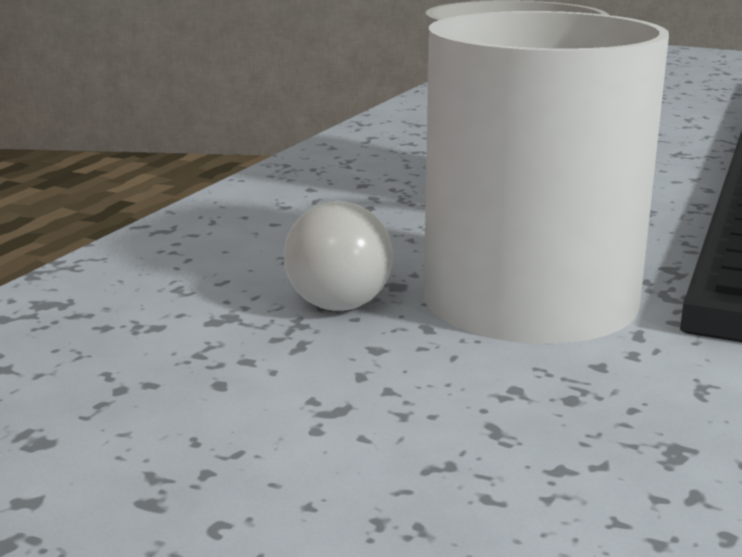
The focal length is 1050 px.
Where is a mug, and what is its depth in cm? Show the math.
Pixel: (540, 171)
Endpoints: (426, 175), (653, 179)
Size in pixels = √((653 − 426)² + (179 − 175)²) = 227 px
Real size ≈ 7.8 cm
Distance = focal length × real size / size in pixels = 1050 × 7.8 / 227 = 36.1 cm
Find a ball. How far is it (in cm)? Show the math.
Pixel: (338, 255)
Endpoints: (338, 201), (338, 310)
Size in pixels = 310 − 201 = 109 px
Real size ≈ 3.9 cm
Distance = focal length × real size / size in pixels = 1050 × 3.9 / 109 = 37.6 cm
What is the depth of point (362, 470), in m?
0.288
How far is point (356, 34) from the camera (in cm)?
329.1
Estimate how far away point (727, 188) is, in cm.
47.5
